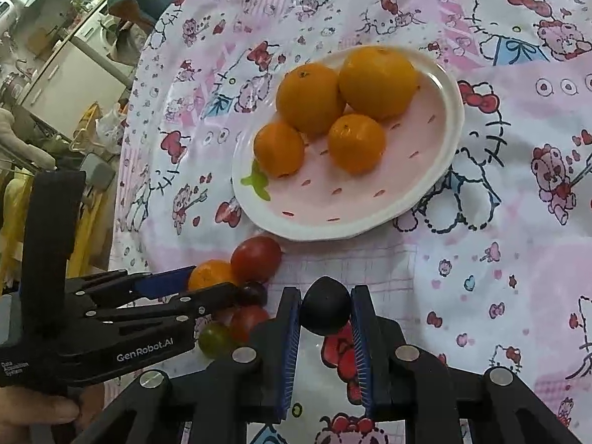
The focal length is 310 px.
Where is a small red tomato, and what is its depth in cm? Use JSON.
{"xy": [255, 260], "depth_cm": 21.8}
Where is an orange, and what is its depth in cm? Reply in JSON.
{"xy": [378, 81], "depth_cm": 21.0}
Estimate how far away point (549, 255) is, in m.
0.15
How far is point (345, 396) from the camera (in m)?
0.17
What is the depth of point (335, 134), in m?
0.22
